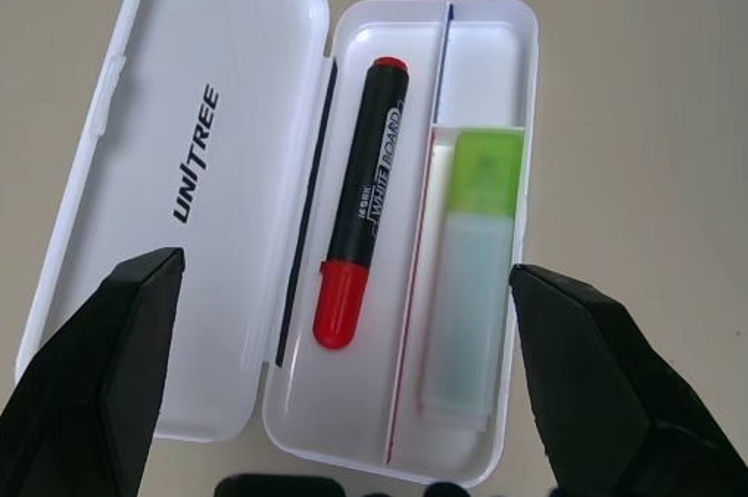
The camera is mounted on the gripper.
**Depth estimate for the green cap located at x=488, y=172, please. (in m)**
0.226 m

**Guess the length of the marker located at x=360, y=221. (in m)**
0.126 m

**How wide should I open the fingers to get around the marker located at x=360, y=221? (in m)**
0.017 m

